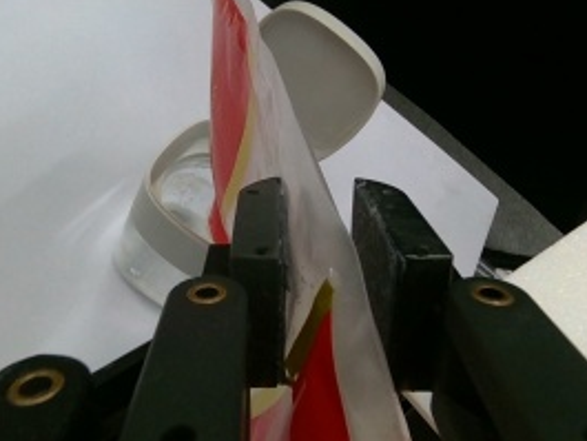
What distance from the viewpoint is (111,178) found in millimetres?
334

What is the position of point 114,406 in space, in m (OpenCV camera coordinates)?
(-0.026, 0.027, 0.068)

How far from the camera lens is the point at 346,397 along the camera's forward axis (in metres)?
0.085

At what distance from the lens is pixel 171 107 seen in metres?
0.385

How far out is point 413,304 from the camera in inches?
3.20

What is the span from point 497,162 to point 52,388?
142.1cm

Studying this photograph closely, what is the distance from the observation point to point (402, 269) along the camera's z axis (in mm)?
79

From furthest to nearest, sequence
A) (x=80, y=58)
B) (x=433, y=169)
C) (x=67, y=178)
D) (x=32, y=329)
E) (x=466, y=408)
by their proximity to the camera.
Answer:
(x=433, y=169) > (x=80, y=58) > (x=67, y=178) > (x=32, y=329) > (x=466, y=408)

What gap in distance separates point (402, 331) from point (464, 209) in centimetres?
43.6

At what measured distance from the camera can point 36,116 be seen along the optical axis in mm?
328

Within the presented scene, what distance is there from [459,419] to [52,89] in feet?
1.181

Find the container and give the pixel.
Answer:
(171,213)

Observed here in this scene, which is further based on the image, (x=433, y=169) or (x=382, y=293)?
(x=433, y=169)

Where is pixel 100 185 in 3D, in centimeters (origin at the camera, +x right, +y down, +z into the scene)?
(-13.4, -2.5, 32.8)

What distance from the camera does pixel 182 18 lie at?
434mm

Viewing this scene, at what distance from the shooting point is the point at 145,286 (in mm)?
302

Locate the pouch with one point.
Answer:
(289, 280)

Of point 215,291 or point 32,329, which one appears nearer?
point 215,291

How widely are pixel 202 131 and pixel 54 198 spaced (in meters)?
0.121
